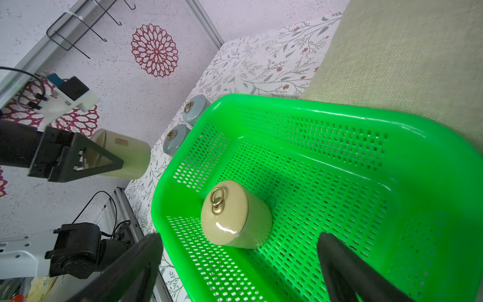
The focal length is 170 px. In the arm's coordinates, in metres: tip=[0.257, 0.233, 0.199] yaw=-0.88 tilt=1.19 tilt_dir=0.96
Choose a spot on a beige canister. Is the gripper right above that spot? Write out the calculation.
Beige canister: at (235, 213)
Where the gripper would land: (318, 268)
Error right in the picture ≈ -0.066 m
Error up in the picture ≈ 0.052 m
Picture right, in the arm's axes = (cos(yaw), sin(yaw)) = (cos(-0.88), sin(-0.88)) = (0.637, -0.771)
Picture up, in the arm's axes = (-sin(yaw), cos(yaw)) = (0.771, 0.637)
Move = error right * picture right + error up * picture up = -0.066 * (0.637, -0.771) + 0.052 * (0.771, 0.637) = (-0.002, 0.084) m
New position = tip + move = (0.257, 0.233) + (-0.002, 0.084) = (0.255, 0.317) m
Length of the move = sqrt((-0.002)^2 + 0.084^2) = 0.084 m
Lined up (within 0.02 m)? 0.084 >= 0.02, so no
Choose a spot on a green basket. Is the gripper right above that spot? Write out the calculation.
Green basket: at (373, 176)
Where the gripper would land: (318, 268)
Error right in the picture ≈ 0.098 m
Error up in the picture ≈ 0.095 m
Picture right, in the arm's axes = (cos(yaw), sin(yaw)) = (cos(-0.88), sin(-0.88)) = (0.637, -0.771)
Picture up, in the arm's axes = (-sin(yaw), cos(yaw)) = (0.771, 0.637)
Move = error right * picture right + error up * picture up = 0.098 * (0.637, -0.771) + 0.095 * (0.771, 0.637) = (0.136, -0.015) m
New position = tip + move = (0.257, 0.233) + (0.136, -0.015) = (0.393, 0.218) m
Length of the move = sqrt(0.136^2 + (-0.015)^2) = 0.137 m
Lined up (within 0.02 m)? 0.137 >= 0.02, so no
